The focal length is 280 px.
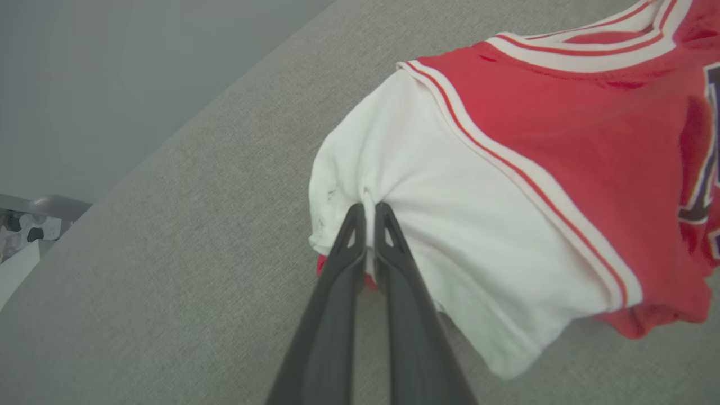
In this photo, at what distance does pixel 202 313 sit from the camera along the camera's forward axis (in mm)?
188

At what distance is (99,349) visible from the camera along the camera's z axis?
0.647ft

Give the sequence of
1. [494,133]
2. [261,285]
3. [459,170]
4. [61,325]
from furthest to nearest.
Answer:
[61,325], [261,285], [494,133], [459,170]

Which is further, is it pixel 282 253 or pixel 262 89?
pixel 262 89

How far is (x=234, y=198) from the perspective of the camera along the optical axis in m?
0.211

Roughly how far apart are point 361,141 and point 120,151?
50.3cm

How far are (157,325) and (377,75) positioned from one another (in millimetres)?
253

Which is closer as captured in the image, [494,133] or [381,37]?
[494,133]

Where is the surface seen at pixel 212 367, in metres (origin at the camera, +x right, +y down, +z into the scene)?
(-0.097, 0.115, 0.177)

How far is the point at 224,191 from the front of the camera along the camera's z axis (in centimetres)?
21.5

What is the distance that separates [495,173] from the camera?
0.484 feet

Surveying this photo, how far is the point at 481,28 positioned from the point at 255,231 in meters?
0.240

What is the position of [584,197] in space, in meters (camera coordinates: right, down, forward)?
(0.120, 0.002, 0.143)

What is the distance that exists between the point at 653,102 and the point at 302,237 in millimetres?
236

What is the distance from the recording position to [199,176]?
22.6 cm

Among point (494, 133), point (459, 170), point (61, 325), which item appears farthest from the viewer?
point (61, 325)

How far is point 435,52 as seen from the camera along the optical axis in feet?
0.720

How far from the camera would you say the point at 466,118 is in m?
0.170

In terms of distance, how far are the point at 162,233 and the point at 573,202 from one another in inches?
11.08

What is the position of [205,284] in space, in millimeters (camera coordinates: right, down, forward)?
(-110, 65, 194)

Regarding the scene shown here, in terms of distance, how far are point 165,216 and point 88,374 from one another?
13.1 centimetres

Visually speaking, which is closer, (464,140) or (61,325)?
(464,140)

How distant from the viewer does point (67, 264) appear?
234 millimetres
